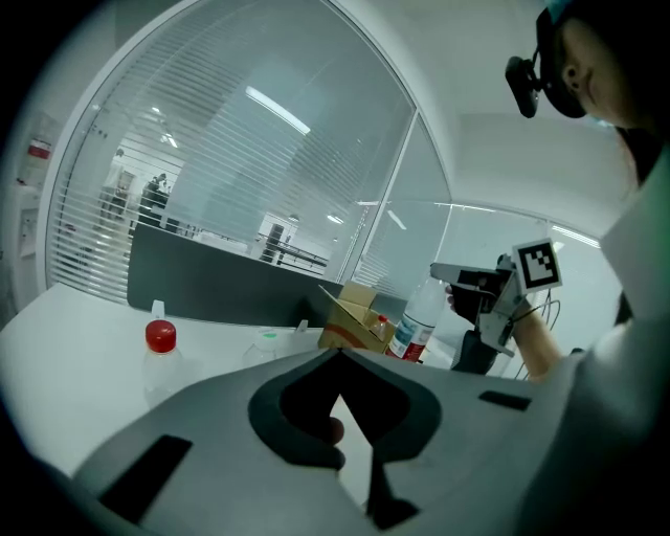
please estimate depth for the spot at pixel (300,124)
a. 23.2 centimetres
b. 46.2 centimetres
b
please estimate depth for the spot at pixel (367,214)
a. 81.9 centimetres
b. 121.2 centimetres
a
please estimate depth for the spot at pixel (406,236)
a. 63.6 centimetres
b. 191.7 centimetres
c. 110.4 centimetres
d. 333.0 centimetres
c
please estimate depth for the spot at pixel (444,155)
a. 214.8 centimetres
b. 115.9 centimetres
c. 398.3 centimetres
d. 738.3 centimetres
b
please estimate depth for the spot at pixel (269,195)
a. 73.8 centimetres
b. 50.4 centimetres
b
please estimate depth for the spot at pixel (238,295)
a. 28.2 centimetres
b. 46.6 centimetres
b
